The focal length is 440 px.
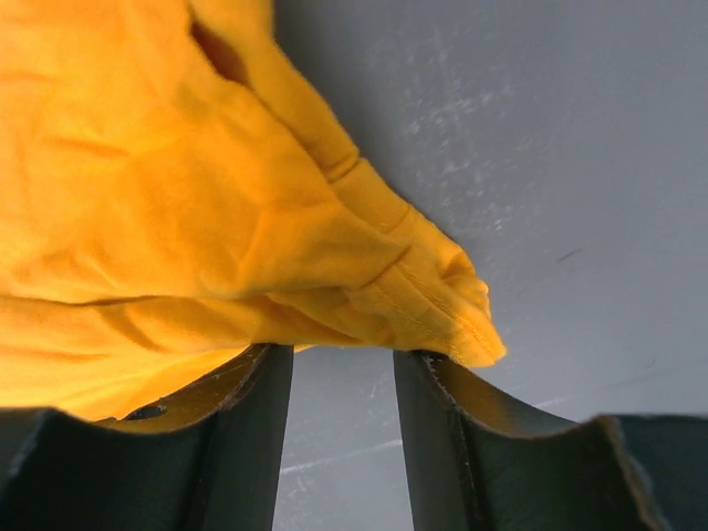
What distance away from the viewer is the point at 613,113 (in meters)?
0.122

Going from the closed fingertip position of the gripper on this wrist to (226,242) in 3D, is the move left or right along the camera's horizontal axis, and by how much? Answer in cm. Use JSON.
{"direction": "left", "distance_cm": 3.2}

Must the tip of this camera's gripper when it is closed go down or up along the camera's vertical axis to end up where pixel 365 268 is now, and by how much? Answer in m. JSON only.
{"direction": "up", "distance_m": 0.020}

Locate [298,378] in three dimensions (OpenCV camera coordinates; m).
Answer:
(-0.021, 0.042, 0.164)

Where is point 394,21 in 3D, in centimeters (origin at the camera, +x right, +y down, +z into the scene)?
(1.0, -6.3, 10.9)

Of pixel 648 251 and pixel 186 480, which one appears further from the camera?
pixel 648 251

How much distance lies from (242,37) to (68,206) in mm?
68

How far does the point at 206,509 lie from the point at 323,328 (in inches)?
2.97

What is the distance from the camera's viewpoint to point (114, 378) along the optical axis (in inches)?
5.63

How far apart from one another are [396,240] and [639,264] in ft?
0.287

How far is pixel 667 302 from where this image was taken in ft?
0.504

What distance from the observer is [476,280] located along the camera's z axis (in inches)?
5.47

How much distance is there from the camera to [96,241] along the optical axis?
122 millimetres

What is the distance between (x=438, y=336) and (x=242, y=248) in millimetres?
63

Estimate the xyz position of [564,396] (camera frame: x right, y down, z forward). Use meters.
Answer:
(0.085, 0.051, 0.174)

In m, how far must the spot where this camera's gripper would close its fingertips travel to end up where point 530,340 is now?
0.070

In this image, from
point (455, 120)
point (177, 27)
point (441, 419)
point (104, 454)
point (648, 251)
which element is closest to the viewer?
point (104, 454)

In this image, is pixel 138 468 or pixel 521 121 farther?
pixel 521 121

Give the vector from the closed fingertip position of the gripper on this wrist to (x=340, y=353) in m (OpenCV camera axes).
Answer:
(-0.001, 0.011, 0.010)

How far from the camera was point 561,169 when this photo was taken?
5.08 inches

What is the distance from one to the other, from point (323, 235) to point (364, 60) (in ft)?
0.154

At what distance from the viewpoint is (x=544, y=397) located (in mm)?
174

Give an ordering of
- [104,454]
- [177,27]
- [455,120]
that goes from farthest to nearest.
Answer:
[455,120] > [177,27] > [104,454]

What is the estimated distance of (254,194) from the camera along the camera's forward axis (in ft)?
0.382

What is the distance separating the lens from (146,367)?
0.457 feet

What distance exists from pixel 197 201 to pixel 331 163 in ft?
0.125

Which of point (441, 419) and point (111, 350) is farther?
point (111, 350)
